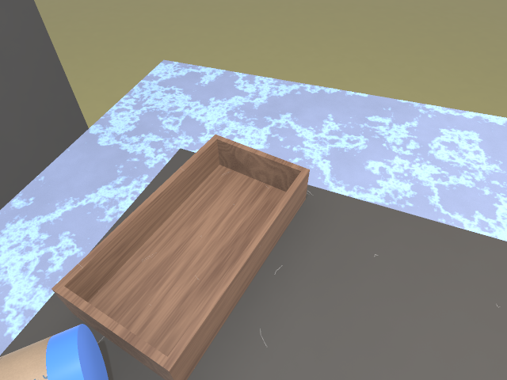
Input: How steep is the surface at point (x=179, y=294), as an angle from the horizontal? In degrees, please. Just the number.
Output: 0
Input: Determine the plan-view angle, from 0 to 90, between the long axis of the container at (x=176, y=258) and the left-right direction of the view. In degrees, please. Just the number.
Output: 59
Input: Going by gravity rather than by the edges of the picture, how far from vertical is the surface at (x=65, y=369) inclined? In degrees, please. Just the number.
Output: 78
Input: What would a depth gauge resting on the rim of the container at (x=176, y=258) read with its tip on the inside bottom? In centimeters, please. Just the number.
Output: 3
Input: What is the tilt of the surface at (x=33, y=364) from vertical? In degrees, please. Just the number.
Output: 82
